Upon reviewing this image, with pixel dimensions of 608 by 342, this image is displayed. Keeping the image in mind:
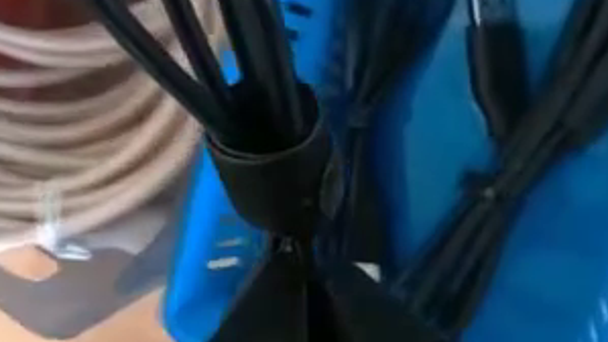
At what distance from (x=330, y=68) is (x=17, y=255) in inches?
7.36

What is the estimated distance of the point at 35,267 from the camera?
293 millimetres

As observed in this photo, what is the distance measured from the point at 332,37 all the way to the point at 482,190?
0.061 meters

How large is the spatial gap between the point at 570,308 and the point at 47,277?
214mm

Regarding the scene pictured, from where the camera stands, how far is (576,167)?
188 mm

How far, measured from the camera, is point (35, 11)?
23.2 centimetres

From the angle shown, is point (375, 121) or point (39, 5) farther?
point (39, 5)

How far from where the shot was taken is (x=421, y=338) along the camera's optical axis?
0.253 feet

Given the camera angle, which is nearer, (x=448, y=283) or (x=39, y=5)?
(x=448, y=283)

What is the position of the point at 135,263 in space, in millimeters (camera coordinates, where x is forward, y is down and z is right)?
(263, 37, -69)

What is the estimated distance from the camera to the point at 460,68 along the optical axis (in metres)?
0.198

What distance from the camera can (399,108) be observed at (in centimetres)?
20.5

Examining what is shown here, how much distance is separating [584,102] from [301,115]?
0.105 metres

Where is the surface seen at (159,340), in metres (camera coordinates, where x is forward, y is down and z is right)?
(0.264, 0.069, -0.059)

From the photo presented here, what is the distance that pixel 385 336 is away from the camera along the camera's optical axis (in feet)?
0.251

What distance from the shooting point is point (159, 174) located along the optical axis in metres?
0.200

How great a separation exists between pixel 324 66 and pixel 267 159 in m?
0.103

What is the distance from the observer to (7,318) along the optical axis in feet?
1.003

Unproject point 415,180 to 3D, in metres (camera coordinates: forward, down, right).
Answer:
(0.207, 0.003, 0.034)

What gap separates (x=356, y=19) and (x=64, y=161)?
0.332 feet
